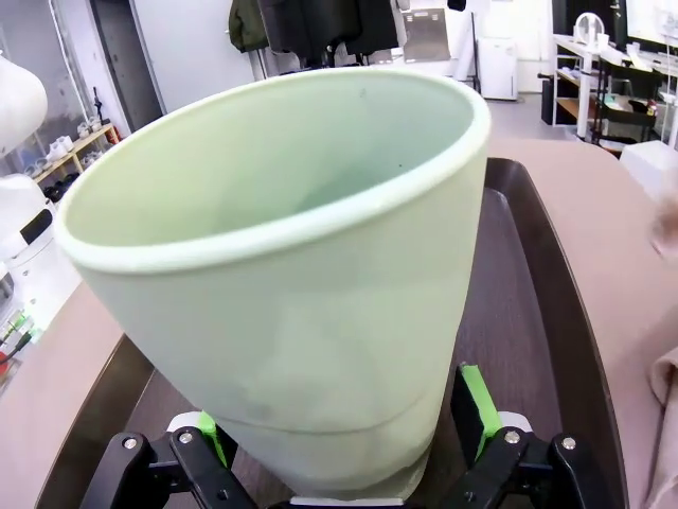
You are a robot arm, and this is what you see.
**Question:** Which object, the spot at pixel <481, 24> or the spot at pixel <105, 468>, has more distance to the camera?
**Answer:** The spot at pixel <481, 24>.

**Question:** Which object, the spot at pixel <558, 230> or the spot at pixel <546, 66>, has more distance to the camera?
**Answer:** The spot at pixel <546, 66>.

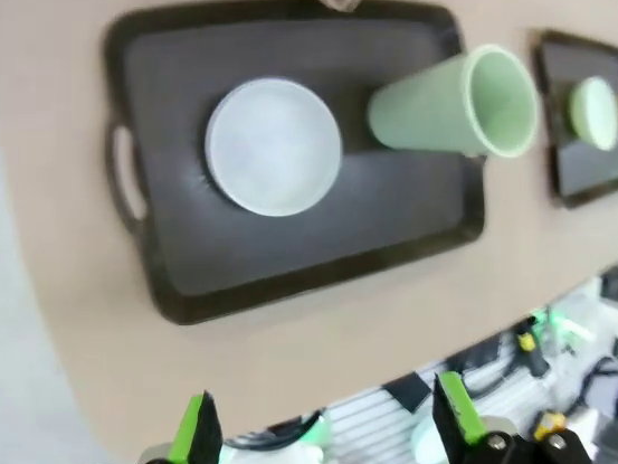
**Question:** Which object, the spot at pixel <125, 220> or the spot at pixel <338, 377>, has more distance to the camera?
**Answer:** The spot at pixel <338, 377>.

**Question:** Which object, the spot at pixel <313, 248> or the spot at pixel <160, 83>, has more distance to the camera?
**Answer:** The spot at pixel <313, 248>.

